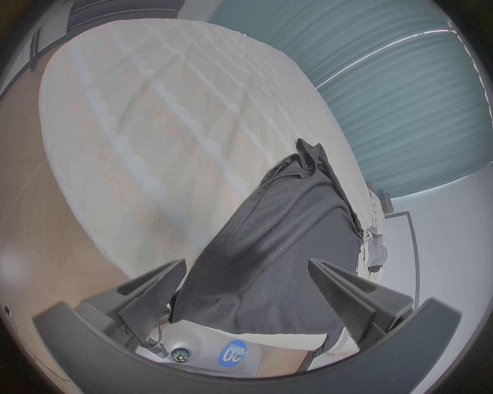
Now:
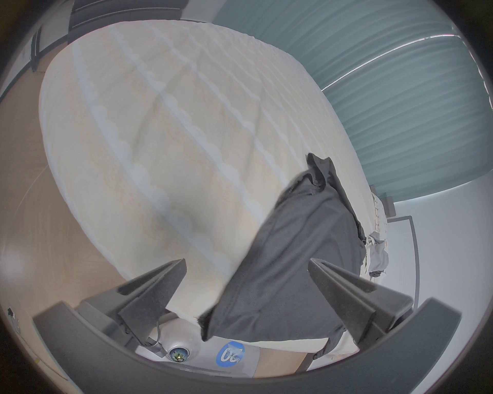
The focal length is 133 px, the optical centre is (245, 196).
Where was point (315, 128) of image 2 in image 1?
[306, 118]
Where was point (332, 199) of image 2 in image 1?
[324, 185]
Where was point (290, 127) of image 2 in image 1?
[278, 113]
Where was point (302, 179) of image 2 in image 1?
[290, 161]
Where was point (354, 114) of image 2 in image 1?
[349, 111]
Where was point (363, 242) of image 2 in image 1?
[361, 234]
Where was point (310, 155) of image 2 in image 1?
[299, 140]
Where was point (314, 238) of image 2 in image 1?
[304, 221]
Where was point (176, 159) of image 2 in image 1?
[158, 132]
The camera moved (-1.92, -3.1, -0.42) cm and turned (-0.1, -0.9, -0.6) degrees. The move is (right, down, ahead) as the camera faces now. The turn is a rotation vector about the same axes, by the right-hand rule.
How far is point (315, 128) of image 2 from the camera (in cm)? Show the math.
In image 1: (306, 118)
Lens distortion: too large to triangulate
Estimated depth ≈ 36.4 cm
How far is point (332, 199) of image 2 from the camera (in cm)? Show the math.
In image 1: (324, 185)
Lens distortion: too large to triangulate
Estimated depth ≈ 30.3 cm
